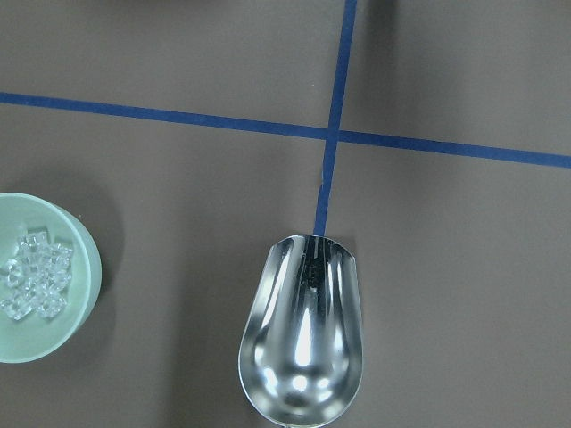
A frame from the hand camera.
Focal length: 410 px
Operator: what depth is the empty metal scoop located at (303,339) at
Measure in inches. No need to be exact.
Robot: 13 inches
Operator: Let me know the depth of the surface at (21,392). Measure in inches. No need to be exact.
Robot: 15 inches
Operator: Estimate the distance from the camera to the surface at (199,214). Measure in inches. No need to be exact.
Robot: 15 inches
